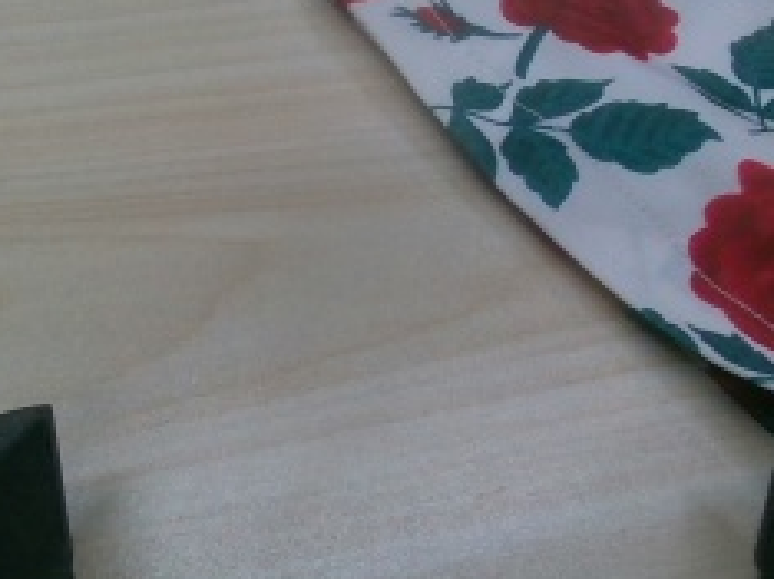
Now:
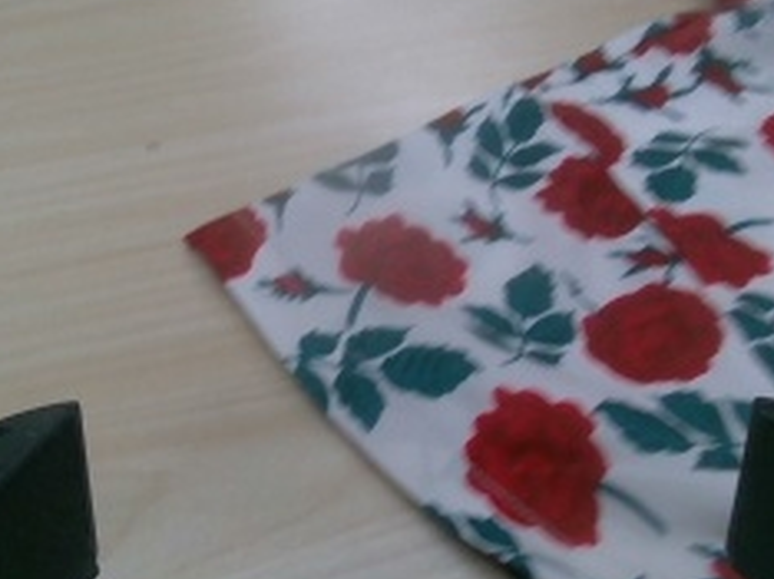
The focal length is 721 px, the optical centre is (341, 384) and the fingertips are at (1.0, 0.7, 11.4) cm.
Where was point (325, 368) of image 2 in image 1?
[489, 126]
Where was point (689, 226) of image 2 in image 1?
out of view
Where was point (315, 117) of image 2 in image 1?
out of view
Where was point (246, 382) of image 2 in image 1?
[376, 137]
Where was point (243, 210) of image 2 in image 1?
out of view
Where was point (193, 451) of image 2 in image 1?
[304, 217]
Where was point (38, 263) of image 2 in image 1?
out of view
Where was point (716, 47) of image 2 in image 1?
out of view
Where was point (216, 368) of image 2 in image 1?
[334, 118]
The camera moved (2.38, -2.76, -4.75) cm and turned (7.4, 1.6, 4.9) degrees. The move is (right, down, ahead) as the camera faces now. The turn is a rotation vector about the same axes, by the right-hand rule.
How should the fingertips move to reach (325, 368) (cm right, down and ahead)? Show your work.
Match in image 1: (489, 126)
Lens distortion: small
Without the rotation = (489, 126) rotated by (-7.4, -1.6, -4.9) degrees = (445, 218)
Disparity in y = 218 - 368 = -150 px
Pixels from centre = 218 - 384 = -166 px
Depth = (focal length * move down - pixels from centre * move ahead) / disparity = (721 * (-2.76) - (-166) * (-4.75)) / (-150) = (-1989.96 - 788.5) / (-150) = -2778.46 / (-150) = 18.5 cm
Right of the camera = (x - centre x) * depth / focal length = (325 - 341) * 18.5 / 721 = -0.4 cm
Down from the camera = (y - centre y) * depth / focal length = (368 - 384) * 18.5 / 721 = -0.4 cm
From the fingertips = (right, down, depth) - fingertips = (-0.4, -0.4, 18.5) - (1.0, 0.7, 11.4) = (-1.4, -1.1, 7.1) cm
Between the fingers? no
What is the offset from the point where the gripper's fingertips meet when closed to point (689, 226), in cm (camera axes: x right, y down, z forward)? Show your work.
Match in image 1: out of view, so can't triangulate
Estimated depth ~ 21.1 cm
Right of the camera = (x - centre x) * depth / focal length = (689 - 341) * 21.1 / 721 = 10.2 cm
Down from the camera = (y - centre y) * depth / focal length = (226 - 384) * 21.1 / 721 = -4.6 cm
From the fingertips = (right, down, depth) - fingertips = (10.2, -4.6, 21.1) - (1.0, 0.7, 11.4) = (9.2, -5.3, 9.7) cm
Between the fingers? no
